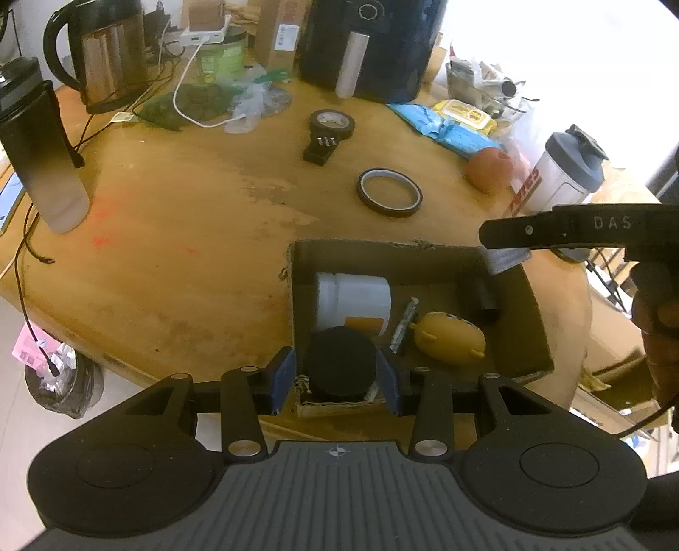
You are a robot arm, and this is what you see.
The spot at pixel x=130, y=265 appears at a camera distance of 11 in.
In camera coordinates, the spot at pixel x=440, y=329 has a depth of 10 in.
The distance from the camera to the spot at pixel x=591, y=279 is 17 in.
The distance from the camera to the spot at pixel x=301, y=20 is 18 in.
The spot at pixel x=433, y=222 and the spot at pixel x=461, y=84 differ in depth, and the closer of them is the spot at pixel x=433, y=222.
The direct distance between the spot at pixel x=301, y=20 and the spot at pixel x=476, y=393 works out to 26 in.
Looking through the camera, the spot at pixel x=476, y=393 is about 4 in away.
